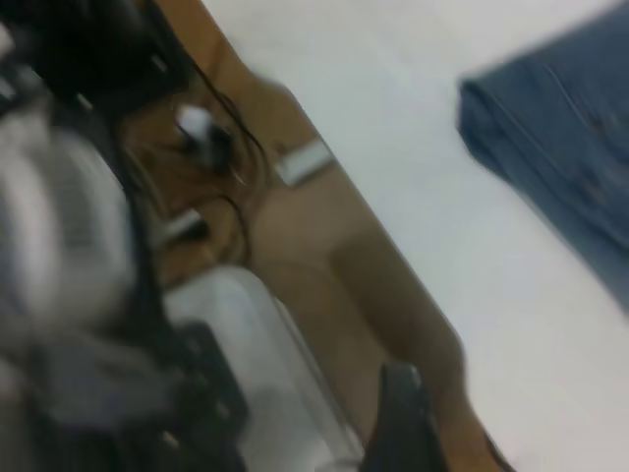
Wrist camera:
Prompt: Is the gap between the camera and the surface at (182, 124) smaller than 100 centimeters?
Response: yep

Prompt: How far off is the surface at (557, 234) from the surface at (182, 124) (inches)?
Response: ~15 inches

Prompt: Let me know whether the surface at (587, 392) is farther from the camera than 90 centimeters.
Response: nope

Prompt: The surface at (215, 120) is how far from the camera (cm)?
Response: ~61 centimeters

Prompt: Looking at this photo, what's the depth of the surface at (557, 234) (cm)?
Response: ~51 centimeters

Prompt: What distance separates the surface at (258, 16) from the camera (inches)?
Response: ~25 inches

